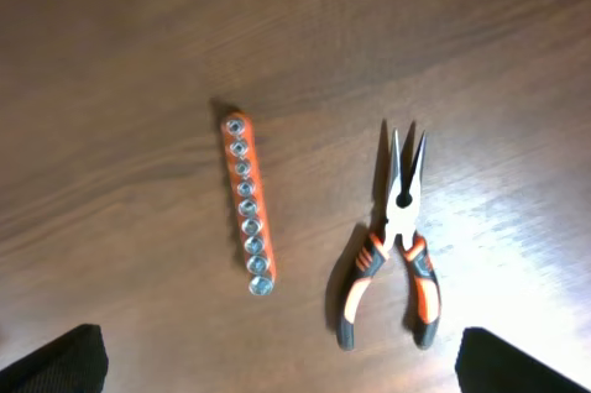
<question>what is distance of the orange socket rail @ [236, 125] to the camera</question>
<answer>250 mm.</answer>
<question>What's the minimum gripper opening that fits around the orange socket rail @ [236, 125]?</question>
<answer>20 mm.</answer>
